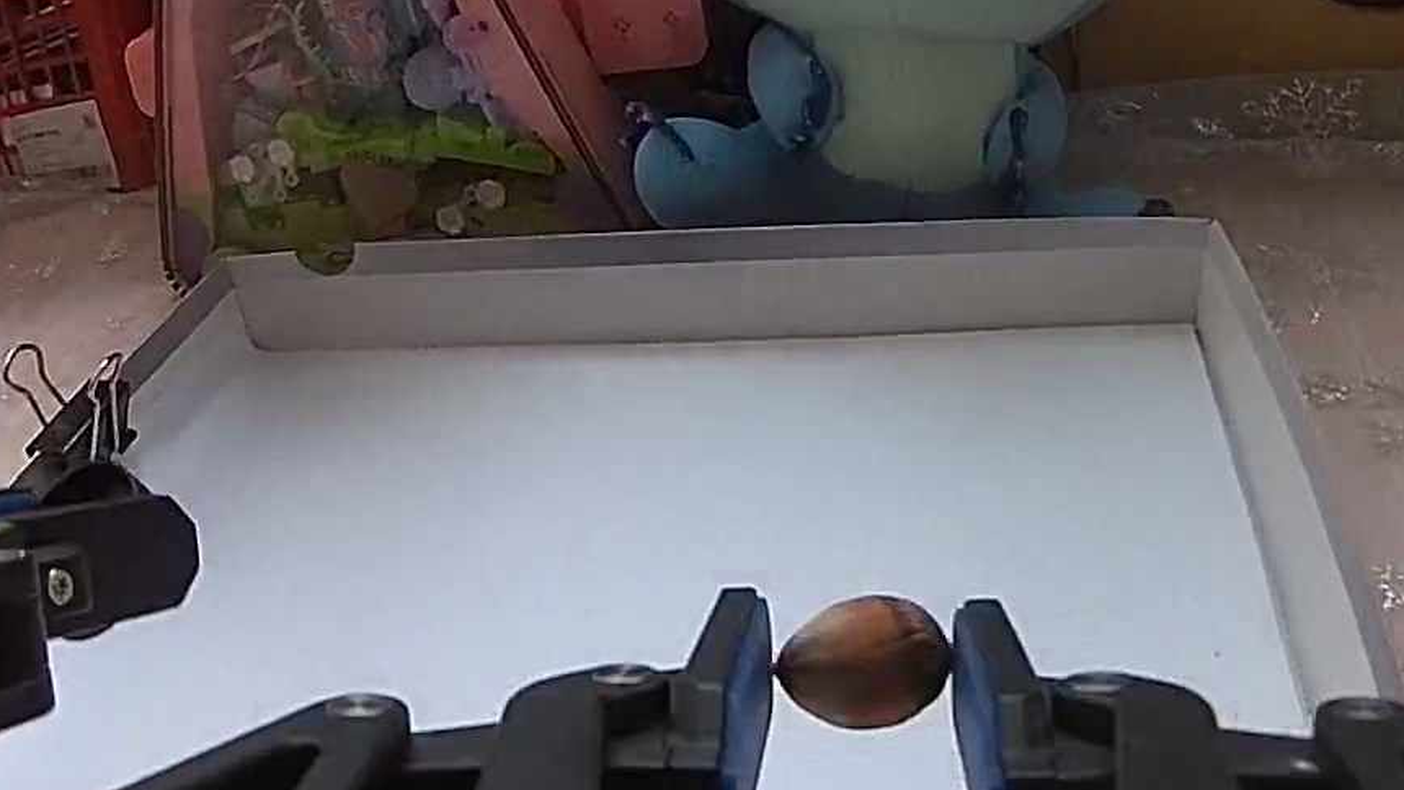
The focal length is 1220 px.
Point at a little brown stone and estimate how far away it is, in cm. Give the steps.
Pixel: (869, 683)
Opposite edges: (821, 611), (914, 718)
Apparent size = sqrt((914 - 821)^2 + (718 - 611)^2) = 142 px
Real size: about 1.7 cm
Depth = focal length * real size / apparent size = 1220 * 1.7 / 142 = 14.6 cm
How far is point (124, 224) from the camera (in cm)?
44.4
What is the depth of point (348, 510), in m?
0.29
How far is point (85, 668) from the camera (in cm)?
23.6
